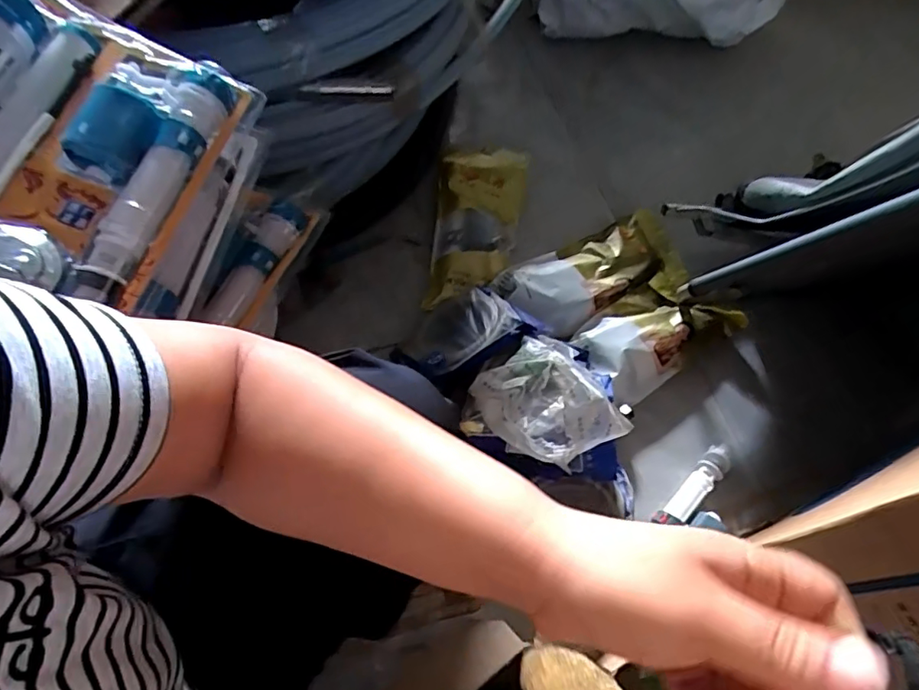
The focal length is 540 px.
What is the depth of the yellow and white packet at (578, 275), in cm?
92.0
